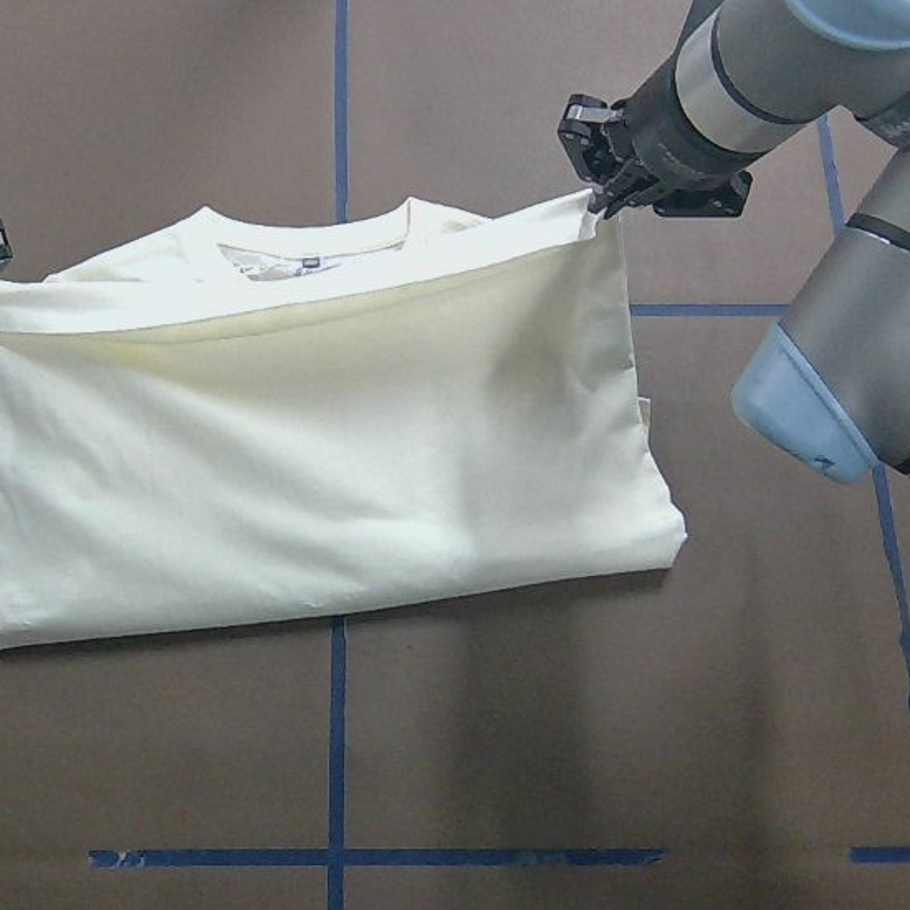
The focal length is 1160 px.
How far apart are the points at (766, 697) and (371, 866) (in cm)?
29.4
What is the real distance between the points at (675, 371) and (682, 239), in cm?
11.8
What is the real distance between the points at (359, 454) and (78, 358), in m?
0.214
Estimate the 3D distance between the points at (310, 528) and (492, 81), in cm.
42.6
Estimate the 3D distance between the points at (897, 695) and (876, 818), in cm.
8.5
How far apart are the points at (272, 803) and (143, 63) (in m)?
0.613
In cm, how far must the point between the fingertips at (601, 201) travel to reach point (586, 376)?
13.0
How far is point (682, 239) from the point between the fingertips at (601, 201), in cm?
16.3
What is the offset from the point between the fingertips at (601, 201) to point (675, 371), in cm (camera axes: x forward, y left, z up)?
9.3, -7.6, -11.1
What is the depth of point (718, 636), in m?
0.814
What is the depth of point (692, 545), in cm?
82.9
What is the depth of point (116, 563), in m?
0.792
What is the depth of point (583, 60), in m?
0.983
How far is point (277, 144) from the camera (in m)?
0.952
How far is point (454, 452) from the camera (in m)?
0.846
